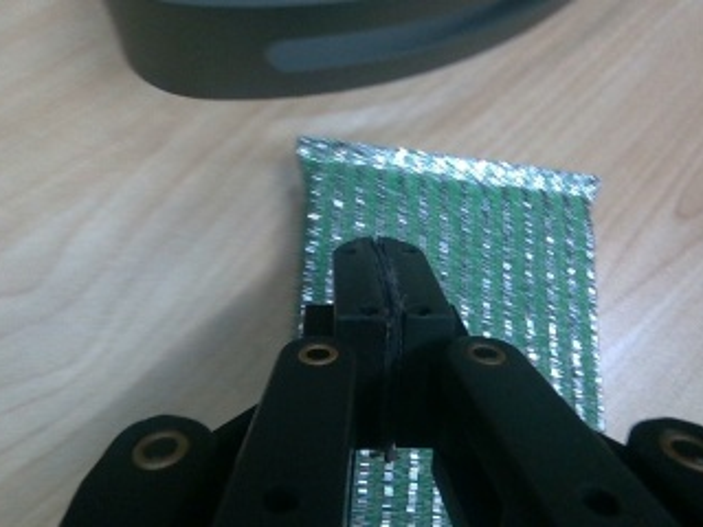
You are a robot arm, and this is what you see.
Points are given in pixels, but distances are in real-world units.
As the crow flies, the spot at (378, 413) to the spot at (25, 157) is 135 millimeters.
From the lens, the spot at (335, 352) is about 75 millimeters away.
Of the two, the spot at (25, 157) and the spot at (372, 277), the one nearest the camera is the spot at (372, 277).
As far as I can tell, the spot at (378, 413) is 84 millimeters from the camera.
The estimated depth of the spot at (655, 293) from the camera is 156 millimeters.
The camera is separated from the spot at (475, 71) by 172 millimeters.
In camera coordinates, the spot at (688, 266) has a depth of 160 millimeters.
